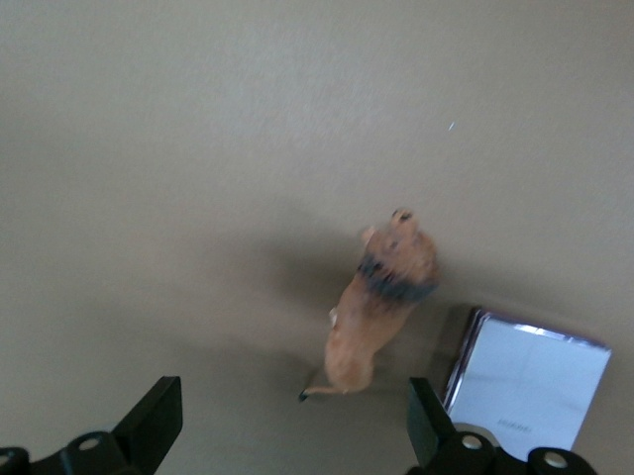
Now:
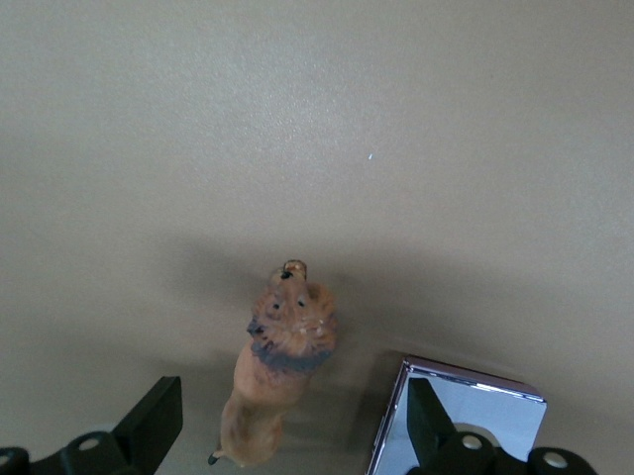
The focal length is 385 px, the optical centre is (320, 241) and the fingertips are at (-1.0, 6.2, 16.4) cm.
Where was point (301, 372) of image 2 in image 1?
[412, 301]
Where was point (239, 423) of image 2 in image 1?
[346, 352]
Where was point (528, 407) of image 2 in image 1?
[592, 355]
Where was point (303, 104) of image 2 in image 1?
[391, 78]
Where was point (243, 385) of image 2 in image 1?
[350, 319]
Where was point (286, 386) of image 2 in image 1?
[395, 316]
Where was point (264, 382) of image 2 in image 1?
[373, 314]
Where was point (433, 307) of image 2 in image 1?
[508, 264]
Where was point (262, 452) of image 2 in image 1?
[364, 379]
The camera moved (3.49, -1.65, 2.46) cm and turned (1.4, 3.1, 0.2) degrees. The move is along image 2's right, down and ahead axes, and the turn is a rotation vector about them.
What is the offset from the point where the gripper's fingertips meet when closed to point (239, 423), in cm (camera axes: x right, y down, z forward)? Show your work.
Same point in image 1: (346, 352)
Lens distortion: small
Corrected for the turn = (346, 352) rotated by (-1.4, -3.1, -0.2) degrees = (326, 362)
Parallax in x = 326 - 239 = 87 px
Pixels from centre = 326 - 320 = 6 px
Depth = (focal length · move right - pixels from centre · move ahead) / parallax = (385 · 3.49 - 6 · 2.46) / 87 = (1343.65 - 14.76) / 87 = 1328.89 / 87 = 15.3 cm
Right of the camera = (x - centre x) · depth / focal length = (239 - 320) · 15.3 / 385 = -3.2 cm
Down from the camera = (y - centre y) · depth / focal length = (423 - 241) · 15.3 / 385 = 7.2 cm
Offset = (right, down, depth) - fingertips = (-3.2, 7.2, 15.3) - (-1.0, 6.2, 16.4) = (-2.2, 1.0, -1.1) cm
If I closed now, would that point be between the fingertips? maybe
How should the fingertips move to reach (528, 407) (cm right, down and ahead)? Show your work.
Same point in image 1: (592, 355)
Lens distortion: small
Corrected for the turn = (592, 355) rotated by (-1.4, -3.1, -0.2) degrees = (564, 360)
Parallax in y = 360 - 407 = -47 px
Pixels from centre = 360 - 241 = 119 px
Depth = (focal length · move down - pixels from centre · move ahead) / parallax = (385 · (-1.65) - 119 · 2.46) / (-47) = (-635.25 - 292.74) / (-47) = -927.99 / (-47) = 19.7 cm
Right of the camera ≈ 10.8 cm
Down from the camera ≈ 8.6 cm
Offset = (right, down, depth) - fingertips = (10.8, 8.6, 19.7) - (-1.0, 6.2, 16.4) = (11.8, 2.4, 3.3) cm
If I closed now, would that point be between the fingertips? no
